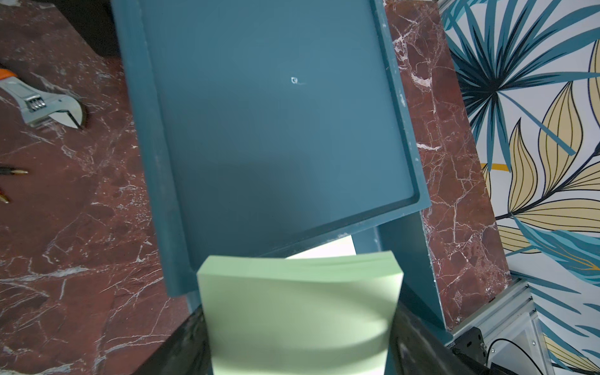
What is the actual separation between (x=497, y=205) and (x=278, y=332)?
2.425ft

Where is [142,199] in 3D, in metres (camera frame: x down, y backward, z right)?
(0.015, -0.294, -0.217)

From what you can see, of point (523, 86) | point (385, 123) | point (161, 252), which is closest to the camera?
point (161, 252)

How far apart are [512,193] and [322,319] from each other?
0.710m

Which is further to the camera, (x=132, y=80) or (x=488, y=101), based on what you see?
(x=488, y=101)

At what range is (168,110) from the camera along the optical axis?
114mm

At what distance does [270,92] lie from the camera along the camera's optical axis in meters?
0.136

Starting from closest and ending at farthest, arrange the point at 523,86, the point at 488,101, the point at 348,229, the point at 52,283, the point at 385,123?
the point at 348,229
the point at 385,123
the point at 52,283
the point at 523,86
the point at 488,101

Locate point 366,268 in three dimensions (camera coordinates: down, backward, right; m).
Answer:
(0.030, -0.084, 0.026)

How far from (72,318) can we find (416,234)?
0.400 m

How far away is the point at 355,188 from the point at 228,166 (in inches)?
3.37

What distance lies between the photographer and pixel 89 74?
287mm

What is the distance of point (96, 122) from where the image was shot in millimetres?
284

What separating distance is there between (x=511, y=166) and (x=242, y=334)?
0.725m

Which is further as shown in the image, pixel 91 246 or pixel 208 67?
pixel 91 246

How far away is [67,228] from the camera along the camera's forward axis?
0.865 ft

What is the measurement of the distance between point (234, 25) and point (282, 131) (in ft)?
0.222

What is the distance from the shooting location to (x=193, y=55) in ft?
0.397

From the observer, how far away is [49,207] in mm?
260

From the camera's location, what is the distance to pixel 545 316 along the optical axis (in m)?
0.549

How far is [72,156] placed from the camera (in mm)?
272

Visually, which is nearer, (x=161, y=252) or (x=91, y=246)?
(x=161, y=252)

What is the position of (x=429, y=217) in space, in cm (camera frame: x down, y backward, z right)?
(6.3, -47.5, 28.6)
